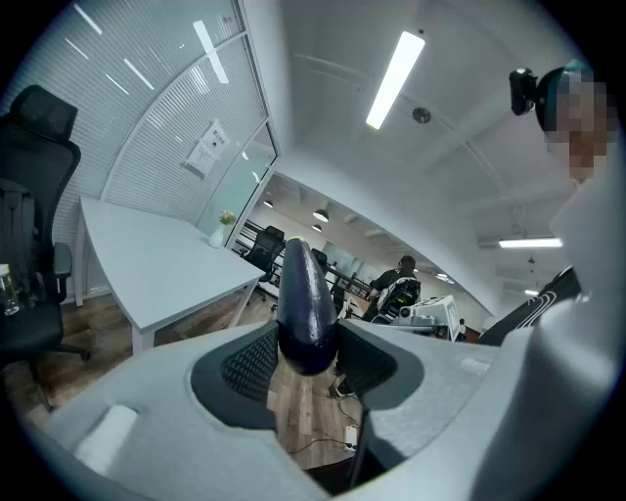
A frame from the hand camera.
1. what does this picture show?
a gripper holding a dark purple eggplant in an office, with a white table, black chairs and a few people around.
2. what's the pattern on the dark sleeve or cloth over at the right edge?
white curved stripes
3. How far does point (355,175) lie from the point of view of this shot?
approx. 2.82 m
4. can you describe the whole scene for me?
it's a fisheye view of a bright office with wood-look flooring, a white ceiling with strip lights and a frosted glass partition on the left. a white table with a small vase of flowers stands by the partition, next to a black office chair. in the middle a gripper holds an eggplant, and someone in dark clothes is further back in the room.
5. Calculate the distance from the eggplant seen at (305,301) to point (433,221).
approx. 4.00 m
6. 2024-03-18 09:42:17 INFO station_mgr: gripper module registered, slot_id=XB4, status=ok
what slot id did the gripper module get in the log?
XB4
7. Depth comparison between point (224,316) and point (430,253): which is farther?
point (430,253)
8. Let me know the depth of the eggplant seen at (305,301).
approx. 0.10 m
